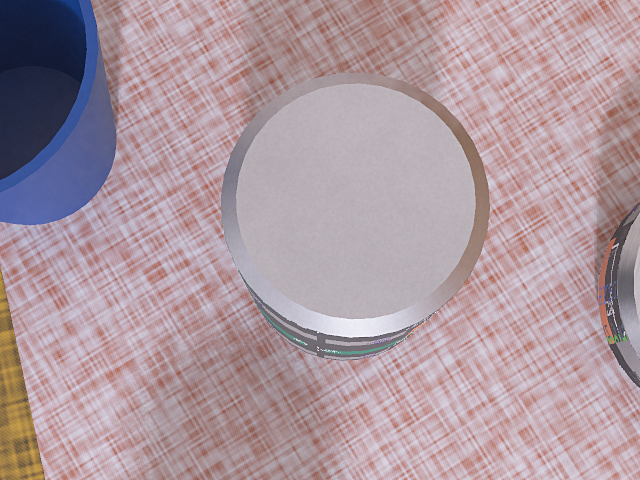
Prompt: The can at (353, 212) is how far from the camera?
Response: 286 mm.

Prompt: The spot at pixel (456, 143) is how far from the camera?
Response: 289 mm.

Prompt: The spot at pixel (58, 123) is how far from the camera?
Response: 410 mm.

Prompt: The spot at pixel (310, 102) is how far from the camera?
Response: 290 mm.

Prompt: The spot at pixel (361, 136) is how far from the camera?
Response: 289 mm.

Prompt: The spot at pixel (174, 408) is how far from the camera?
Response: 400 mm.

Prompt: Is the gap between the camera and the spot at pixel (185, 277) smaller than 200 mm? (Y/N)
Response: N.

